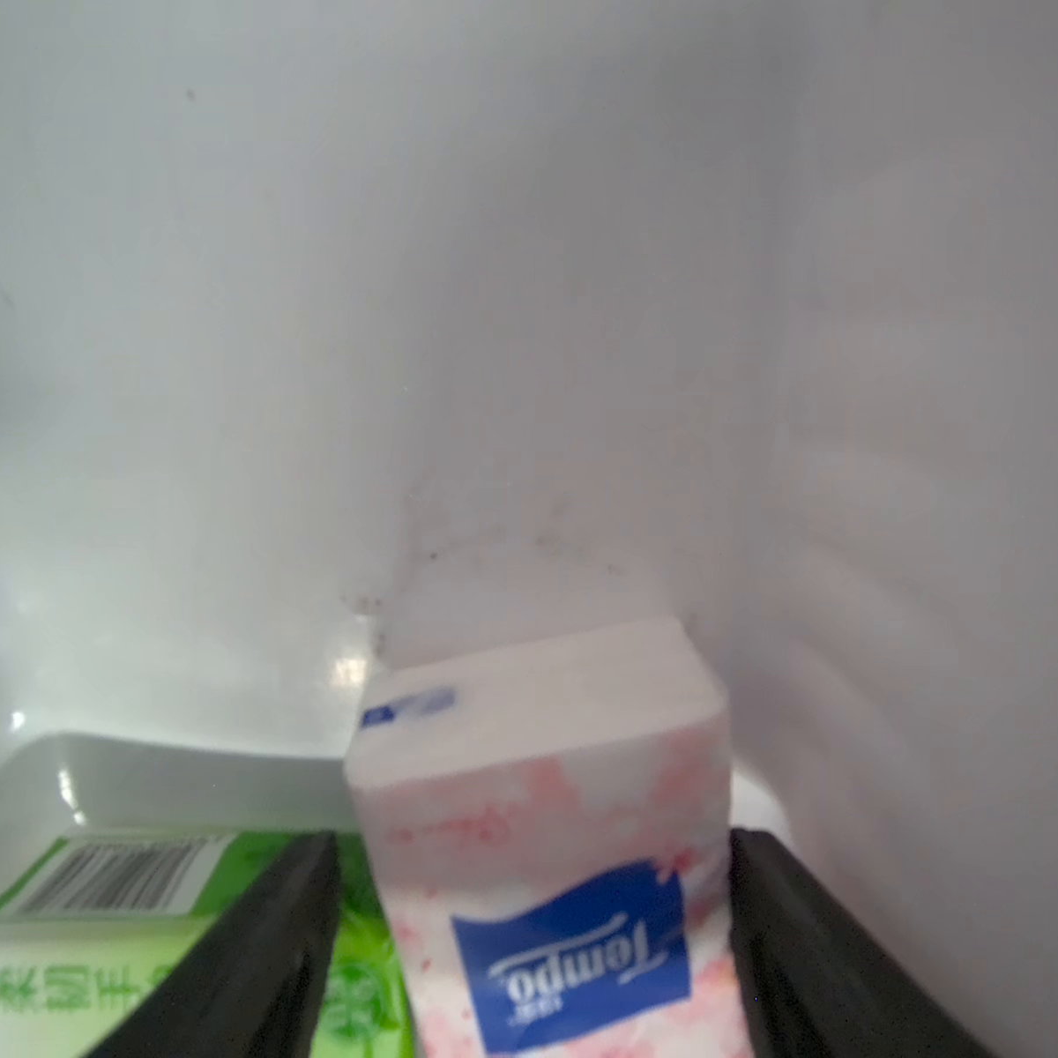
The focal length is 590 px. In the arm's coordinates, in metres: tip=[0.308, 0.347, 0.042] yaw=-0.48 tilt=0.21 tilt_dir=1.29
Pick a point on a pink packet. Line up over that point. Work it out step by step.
Pink packet: pixel (567, 951)
Where the gripper would land: (524, 875)
Offset right in the picture ≈ 0.006 m
Offset up in the picture ≈ -0.003 m
Picture right, in the arm's axes = (cos(yaw), sin(yaw)) = (cos(-0.48), sin(-0.48)) = (0.887, -0.462)
Picture up, in the arm's axes = (-sin(yaw), cos(yaw)) = (0.462, 0.887)
Move = offset right × picture right + offset up × picture up = 0.006 × (0.887, -0.462) + (-0.003) × (0.462, 0.887) = (0.004, -0.005) m
New position = tip + move = (0.308, 0.347) + (0.004, -0.005) = (0.312, 0.342) m
Distance to move = √(0.004² + (-0.005)²) = 0.006 m
Lined up before the move (within 0.02 m)? 0.006 < 0.02, so yes
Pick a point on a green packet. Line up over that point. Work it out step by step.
Green packet: pixel (92, 917)
Where the gripper would land: (524, 875)
Offset right in the picture ≈ -0.067 m
Offset up in the picture ≈ -0.005 m
Picture right, in the arm's axes = (cos(yaw), sin(yaw)) = (cos(-0.48), sin(-0.48)) = (0.887, -0.462)
Picture up, in the arm's axes = (-sin(yaw), cos(yaw)) = (0.462, 0.887)
Move = offset right × picture right + offset up × picture up = -0.067 × (0.887, -0.462) + (-0.005) × (0.462, 0.887) = (-0.062, 0.027) m
New position = tip + move = (0.308, 0.347) + (-0.062, 0.027) = (0.246, 0.374) m
Distance to move = √((-0.062)² + 0.027²) = 0.068 m
Lined up before the move (within 0.02 m)? 0.068 ≥ 0.02, so no
